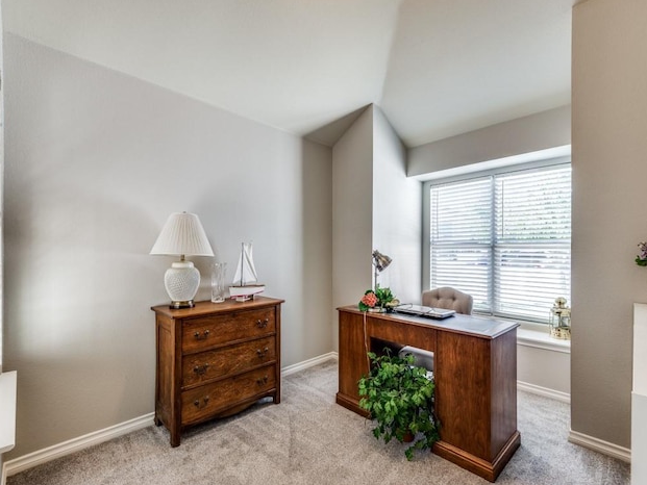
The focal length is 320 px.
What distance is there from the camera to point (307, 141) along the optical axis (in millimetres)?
3576

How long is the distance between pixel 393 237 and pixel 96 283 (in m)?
2.77

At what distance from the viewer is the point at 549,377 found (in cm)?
281

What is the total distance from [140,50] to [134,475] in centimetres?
264

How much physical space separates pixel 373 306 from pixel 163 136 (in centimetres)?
208

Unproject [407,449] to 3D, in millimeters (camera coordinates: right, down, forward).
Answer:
(523, 1283, 2004)

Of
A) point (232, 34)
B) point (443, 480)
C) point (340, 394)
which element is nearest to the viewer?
point (443, 480)

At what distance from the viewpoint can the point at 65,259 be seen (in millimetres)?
2036

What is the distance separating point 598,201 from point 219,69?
2771 millimetres

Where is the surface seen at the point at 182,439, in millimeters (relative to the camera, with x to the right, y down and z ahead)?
(-945, 1326, 2157)

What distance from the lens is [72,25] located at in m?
1.92

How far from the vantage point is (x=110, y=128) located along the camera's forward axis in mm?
2221

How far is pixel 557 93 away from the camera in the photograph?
277cm

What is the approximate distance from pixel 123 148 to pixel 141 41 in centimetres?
71

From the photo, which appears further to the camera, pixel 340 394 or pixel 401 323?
pixel 340 394

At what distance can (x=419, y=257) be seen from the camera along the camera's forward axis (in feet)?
13.5

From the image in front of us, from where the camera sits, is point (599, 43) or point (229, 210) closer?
point (599, 43)

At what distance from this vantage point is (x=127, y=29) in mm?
2028

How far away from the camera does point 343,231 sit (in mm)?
3679

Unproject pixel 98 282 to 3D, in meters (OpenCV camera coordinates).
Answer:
(-1.51, 0.27, 2.16)

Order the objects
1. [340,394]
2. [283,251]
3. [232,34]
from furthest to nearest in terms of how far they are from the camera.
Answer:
[283,251] > [340,394] > [232,34]

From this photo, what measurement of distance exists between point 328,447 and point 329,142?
297cm

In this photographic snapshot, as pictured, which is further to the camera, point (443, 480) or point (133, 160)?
point (133, 160)
